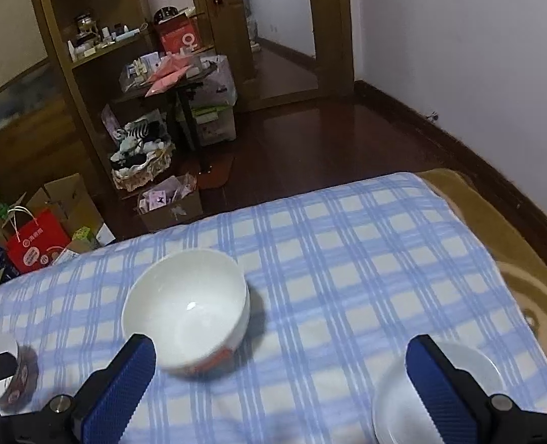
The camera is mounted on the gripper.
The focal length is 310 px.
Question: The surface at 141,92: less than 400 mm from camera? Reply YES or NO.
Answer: NO

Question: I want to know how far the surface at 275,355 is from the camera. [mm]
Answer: 284 mm

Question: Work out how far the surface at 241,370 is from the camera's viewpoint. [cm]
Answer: 27.9 cm

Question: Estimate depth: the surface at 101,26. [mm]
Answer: 1048 mm

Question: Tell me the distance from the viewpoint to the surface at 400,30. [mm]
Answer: 1319 mm

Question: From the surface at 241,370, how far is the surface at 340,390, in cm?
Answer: 9.9 cm

